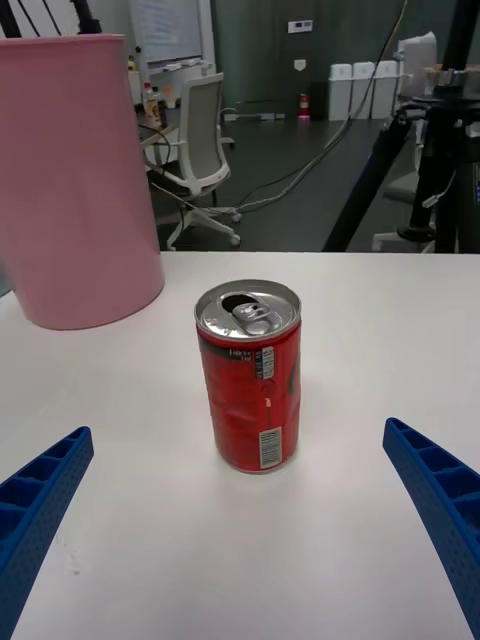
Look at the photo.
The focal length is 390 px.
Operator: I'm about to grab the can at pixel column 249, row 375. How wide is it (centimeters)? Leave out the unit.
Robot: 5.0
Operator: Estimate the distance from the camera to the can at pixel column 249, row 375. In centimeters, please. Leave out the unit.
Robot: 18.5
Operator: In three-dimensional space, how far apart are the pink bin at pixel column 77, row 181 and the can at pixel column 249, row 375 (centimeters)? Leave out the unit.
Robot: 21.6
